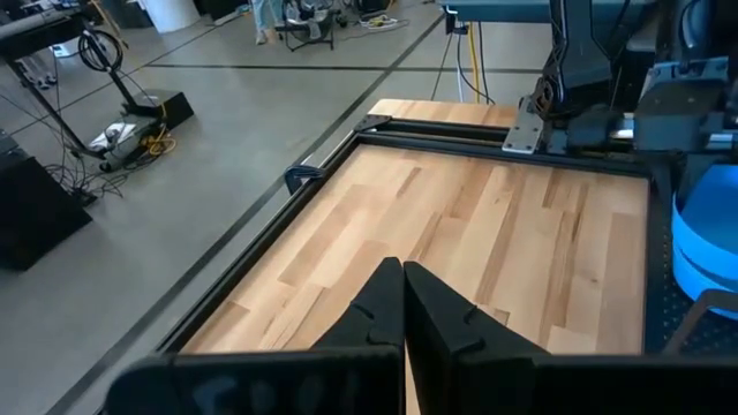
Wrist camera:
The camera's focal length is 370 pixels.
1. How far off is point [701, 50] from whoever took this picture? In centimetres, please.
Approx. 29.7 cm.
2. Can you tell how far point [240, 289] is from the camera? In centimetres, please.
Approx. 53.0 cm.
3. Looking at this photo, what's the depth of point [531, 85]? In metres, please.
Approx. 2.605 m.
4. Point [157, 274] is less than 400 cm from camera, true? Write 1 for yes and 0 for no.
1
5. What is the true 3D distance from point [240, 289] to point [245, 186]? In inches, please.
Approx. 75.3 in.
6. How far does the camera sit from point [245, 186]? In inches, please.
Approx. 91.6 in.
